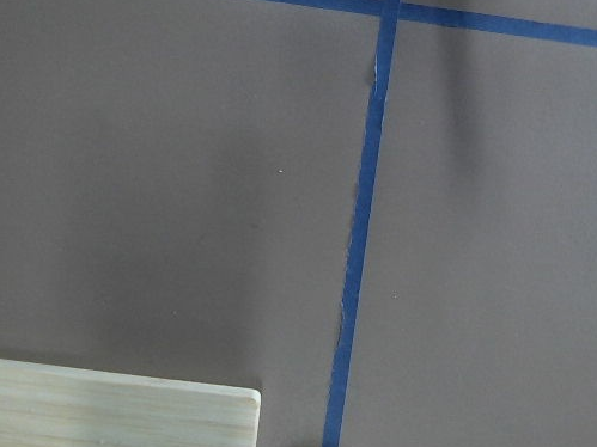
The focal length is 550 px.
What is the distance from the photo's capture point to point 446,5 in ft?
1.07

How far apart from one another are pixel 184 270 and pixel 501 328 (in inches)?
7.61

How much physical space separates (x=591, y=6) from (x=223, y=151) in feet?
0.78

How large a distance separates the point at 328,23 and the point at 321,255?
0.14 meters

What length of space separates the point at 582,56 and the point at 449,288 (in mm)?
161

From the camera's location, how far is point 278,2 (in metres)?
0.33

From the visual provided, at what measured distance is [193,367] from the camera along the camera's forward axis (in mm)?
334

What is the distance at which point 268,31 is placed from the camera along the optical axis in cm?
33.0

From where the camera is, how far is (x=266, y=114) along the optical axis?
0.33 meters

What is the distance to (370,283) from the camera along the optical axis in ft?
1.08

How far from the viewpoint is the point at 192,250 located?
1.094 feet

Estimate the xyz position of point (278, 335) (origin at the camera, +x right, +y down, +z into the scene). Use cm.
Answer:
(-1.2, 6.7, 33.2)

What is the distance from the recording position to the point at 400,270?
33.0 centimetres

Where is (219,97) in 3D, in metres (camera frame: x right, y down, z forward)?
(-0.047, -0.075, 0.332)

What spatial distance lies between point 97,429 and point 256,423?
0.297ft

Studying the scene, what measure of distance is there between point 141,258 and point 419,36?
21.2 cm

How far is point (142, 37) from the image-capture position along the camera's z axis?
33.3cm

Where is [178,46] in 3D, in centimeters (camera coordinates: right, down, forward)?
(-7.1, -10.6, 33.2)
